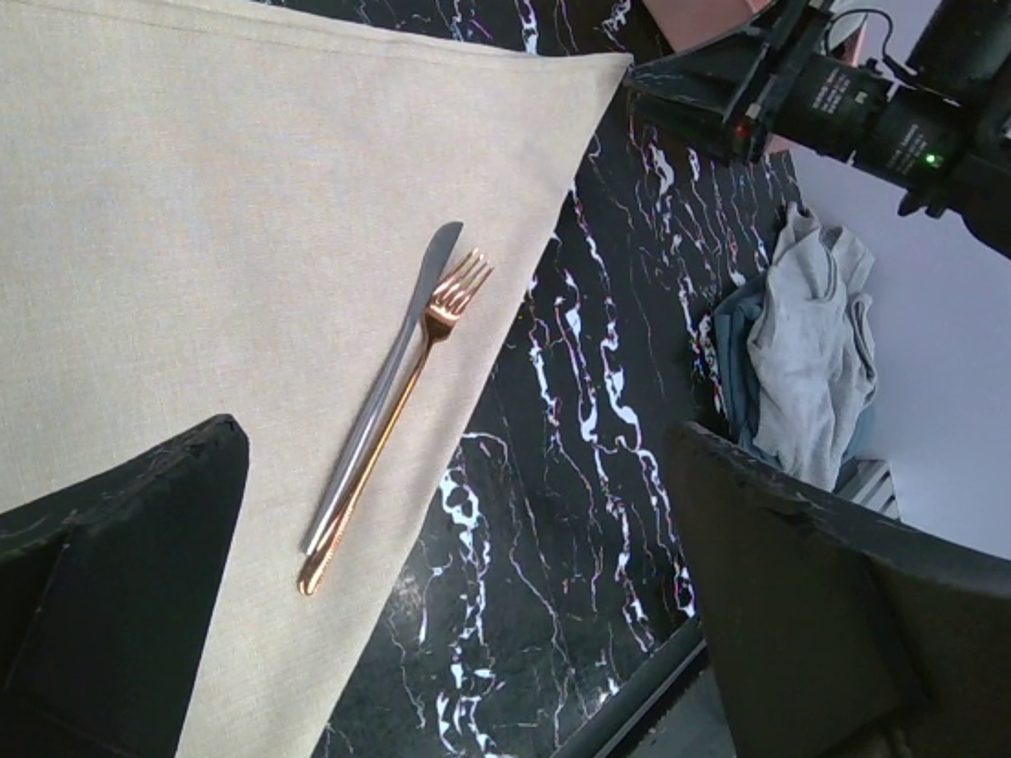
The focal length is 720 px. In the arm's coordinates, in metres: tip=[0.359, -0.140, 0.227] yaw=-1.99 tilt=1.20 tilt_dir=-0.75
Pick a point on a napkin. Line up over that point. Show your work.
Napkin: at (165, 198)
Spot straight below the gripper: (143, 460)
Offset right in the image ≈ -0.004 m
Offset up in the image ≈ 0.119 m
Image right, in the arm's axes = (cos(yaw), sin(yaw)) = (cos(-1.99), sin(-1.99)) = (-0.407, -0.913)
Image up, in the arm's axes = (-sin(yaw), cos(yaw)) = (0.913, -0.407)
Move = offset right * image right + offset up * image up = -0.004 * (-0.407, -0.913) + 0.119 * (0.913, -0.407) = (0.110, -0.045) m
New position = tip + move = (0.359, -0.140) + (0.110, -0.045) = (0.469, -0.185) m
Distance to move = sqrt(0.110^2 + (-0.045)^2) = 0.119 m
Lined up before moving (within 0.02 m)? 0.119 >= 0.02, so no
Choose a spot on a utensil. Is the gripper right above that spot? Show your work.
Utensil: at (458, 288)
Spot straight below the gripper: (143, 460)
Offset right in the image ≈ 0.169 m
Offset up in the image ≈ 0.109 m
Image right, in the arm's axes = (cos(yaw), sin(yaw)) = (cos(-1.99), sin(-1.99)) = (-0.407, -0.913)
Image up, in the arm's axes = (-sin(yaw), cos(yaw)) = (0.913, -0.407)
Move = offset right * image right + offset up * image up = 0.169 * (-0.407, -0.913) + 0.109 * (0.913, -0.407) = (0.031, -0.199) m
New position = tip + move = (0.359, -0.140) + (0.031, -0.199) = (0.390, -0.339) m
Distance to move = sqrt(0.031^2 + (-0.199)^2) = 0.201 m
Lined up (within 0.02 m)? 0.201 >= 0.02, so no
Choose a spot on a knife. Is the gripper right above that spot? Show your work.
Knife: at (447, 235)
Spot straight below the gripper: (143, 460)
Offset right in the image ≈ 0.162 m
Offset up in the image ≈ 0.141 m
Image right, in the arm's axes = (cos(yaw), sin(yaw)) = (cos(-1.99), sin(-1.99)) = (-0.407, -0.913)
Image up, in the arm's axes = (-sin(yaw), cos(yaw)) = (0.913, -0.407)
Move = offset right * image right + offset up * image up = 0.162 * (-0.407, -0.913) + 0.141 * (0.913, -0.407) = (0.063, -0.205) m
New position = tip + move = (0.359, -0.140) + (0.063, -0.205) = (0.422, -0.345) m
Distance to move = sqrt(0.063^2 + (-0.205)^2) = 0.214 m
Lined up (within 0.02 m)? 0.214 >= 0.02, so no
